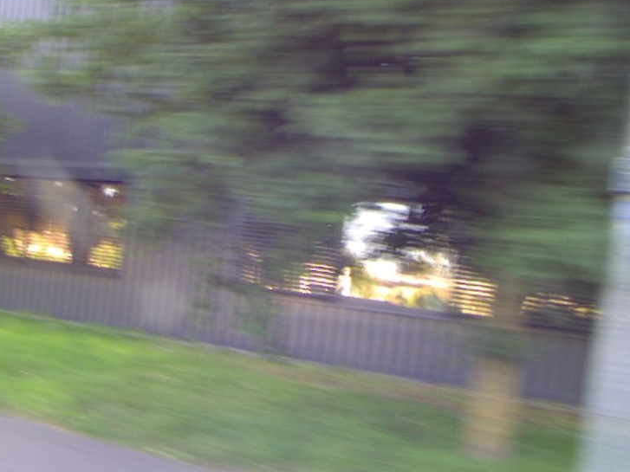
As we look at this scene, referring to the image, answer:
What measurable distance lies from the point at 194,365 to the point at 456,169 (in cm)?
513

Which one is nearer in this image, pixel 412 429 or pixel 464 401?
pixel 412 429

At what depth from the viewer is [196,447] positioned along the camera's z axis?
6763mm

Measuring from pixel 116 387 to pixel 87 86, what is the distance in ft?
9.64

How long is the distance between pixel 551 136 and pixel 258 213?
203 cm

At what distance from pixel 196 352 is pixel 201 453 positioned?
6.87 m

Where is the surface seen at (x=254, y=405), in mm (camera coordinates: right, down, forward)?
(-588, 1569, 8067)

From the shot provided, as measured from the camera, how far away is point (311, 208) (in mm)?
5700

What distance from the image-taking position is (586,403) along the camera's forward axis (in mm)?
11615

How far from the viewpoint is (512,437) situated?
8.35m

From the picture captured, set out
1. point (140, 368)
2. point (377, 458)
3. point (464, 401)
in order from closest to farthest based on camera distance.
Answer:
point (377, 458) → point (140, 368) → point (464, 401)

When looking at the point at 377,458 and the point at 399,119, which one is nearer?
the point at 399,119

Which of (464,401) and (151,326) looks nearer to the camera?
(464,401)

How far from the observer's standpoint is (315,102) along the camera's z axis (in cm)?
490

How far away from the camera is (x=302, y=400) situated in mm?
8894

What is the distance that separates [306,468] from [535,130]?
2873 mm

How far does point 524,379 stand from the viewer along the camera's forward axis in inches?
473

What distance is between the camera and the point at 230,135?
578cm

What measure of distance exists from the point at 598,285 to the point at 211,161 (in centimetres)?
278

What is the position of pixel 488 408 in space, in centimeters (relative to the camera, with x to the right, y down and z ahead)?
(140, 136, 698)

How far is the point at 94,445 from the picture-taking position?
674 cm

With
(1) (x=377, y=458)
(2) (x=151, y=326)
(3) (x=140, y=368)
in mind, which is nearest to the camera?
(1) (x=377, y=458)

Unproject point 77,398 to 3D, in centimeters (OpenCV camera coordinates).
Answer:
(-226, 149, 789)
